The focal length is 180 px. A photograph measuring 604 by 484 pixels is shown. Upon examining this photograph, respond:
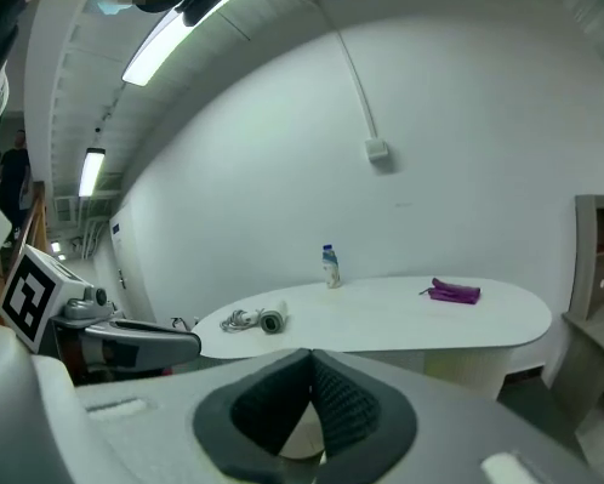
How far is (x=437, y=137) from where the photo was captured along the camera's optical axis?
0.65 m

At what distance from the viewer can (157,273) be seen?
1.87 meters

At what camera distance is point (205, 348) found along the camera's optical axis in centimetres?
47.3

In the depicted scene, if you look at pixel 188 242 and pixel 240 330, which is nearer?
pixel 240 330

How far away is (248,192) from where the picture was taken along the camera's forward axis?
111.3 cm

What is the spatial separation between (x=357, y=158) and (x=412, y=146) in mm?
263

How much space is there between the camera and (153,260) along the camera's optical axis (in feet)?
6.16

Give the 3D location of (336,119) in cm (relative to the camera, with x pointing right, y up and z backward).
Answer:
(16.8, 62.3, -83.3)

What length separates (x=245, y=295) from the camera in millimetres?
1227

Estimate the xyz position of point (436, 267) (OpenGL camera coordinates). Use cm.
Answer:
(60.9, -10.7, -70.8)

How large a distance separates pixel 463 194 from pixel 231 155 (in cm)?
133.3

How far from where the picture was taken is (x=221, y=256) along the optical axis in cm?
128.7

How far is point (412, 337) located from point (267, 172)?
3.397 feet

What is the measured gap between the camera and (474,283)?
501 millimetres

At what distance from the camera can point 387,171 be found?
76.6 cm

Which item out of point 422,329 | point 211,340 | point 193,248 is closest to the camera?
point 422,329

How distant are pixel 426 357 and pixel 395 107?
3.252 feet

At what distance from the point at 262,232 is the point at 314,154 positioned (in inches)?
20.88

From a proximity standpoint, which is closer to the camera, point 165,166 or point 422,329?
point 422,329

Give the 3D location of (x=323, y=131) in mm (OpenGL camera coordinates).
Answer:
(104, 570, -871)

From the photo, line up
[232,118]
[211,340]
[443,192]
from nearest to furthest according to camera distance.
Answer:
[211,340] < [443,192] < [232,118]

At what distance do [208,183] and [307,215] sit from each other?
845 mm

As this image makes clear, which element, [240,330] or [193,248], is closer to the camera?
[240,330]
